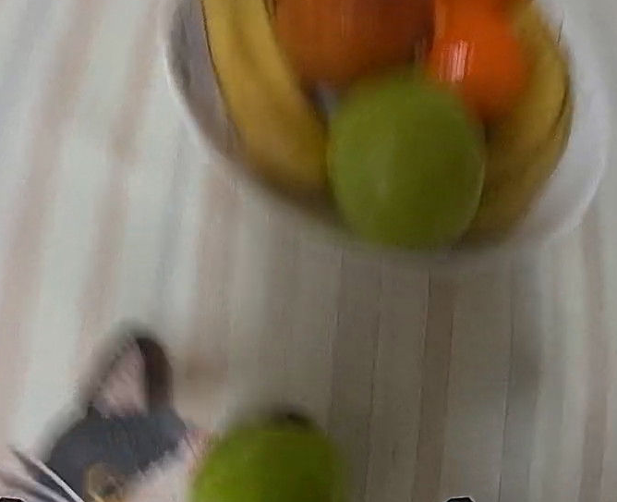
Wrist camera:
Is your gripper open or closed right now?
Apparently open, tips far apart
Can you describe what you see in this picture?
A blurry view shows a white bowl of fruit on a striped surface, with another round green object and something that looks like a grey and white cat's head near the bottom.
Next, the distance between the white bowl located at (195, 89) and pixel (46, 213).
3.2 in.
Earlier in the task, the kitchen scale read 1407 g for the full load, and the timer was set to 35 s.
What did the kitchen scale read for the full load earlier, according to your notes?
The kitchen scale read 1407 g.
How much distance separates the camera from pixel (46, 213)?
8.8 in.
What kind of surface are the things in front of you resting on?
A pale striped surface
